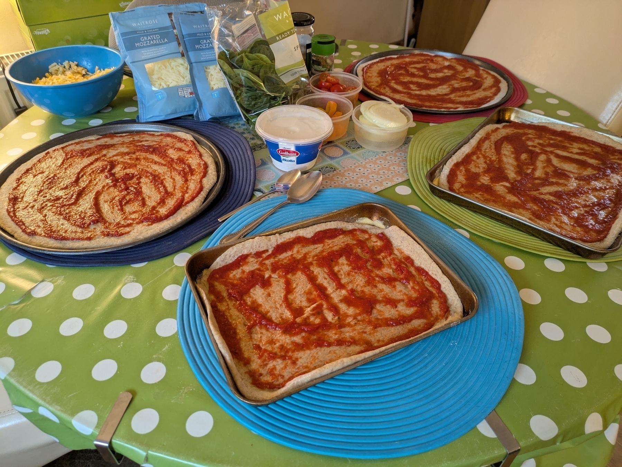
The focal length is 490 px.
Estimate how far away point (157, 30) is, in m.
0.824
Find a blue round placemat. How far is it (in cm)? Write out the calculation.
Position in the image: (393, 380)
Opposite edges: (194, 372), (520, 345)
Apparent size = sqrt((520 - 194)^2 + (372 - 345)^2) = 327 px
True size ≈ 33.3 cm
Depth = focal length * true size / apparent size = 490 * 33.3 / 327 = 49.9 cm
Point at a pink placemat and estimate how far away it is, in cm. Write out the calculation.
Position in the image: (451, 117)
Opposite edges: (359, 99), (526, 95)
Apparent size = sqrt((526 - 359)^2 + (99 - 95)^2) = 167 px
True size ≈ 33.2 cm
Depth = focal length * true size / apparent size = 490 * 33.2 / 167 = 97.4 cm
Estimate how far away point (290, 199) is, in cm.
70.6
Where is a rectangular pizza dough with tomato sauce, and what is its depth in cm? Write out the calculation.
Position in the image: (320, 302)
Opposite edges: (210, 326), (445, 276)
Apparent size = sqrt((445 - 210)^2 + (326 - 276)^2) = 240 px
True size ≈ 28.2 cm
Depth = focal length * true size / apparent size = 490 * 28.2 / 240 = 57.6 cm
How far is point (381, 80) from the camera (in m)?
1.035
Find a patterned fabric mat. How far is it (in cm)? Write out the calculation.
Position in the image: (340, 151)
Opposite edges: (256, 162), (426, 125)
Apparent size = sqrt((426 - 256)^2 + (162 - 125)^2) = 174 px
True size ≈ 28.9 cm
Depth = focal length * true size / apparent size = 490 * 28.9 / 174 = 81.4 cm
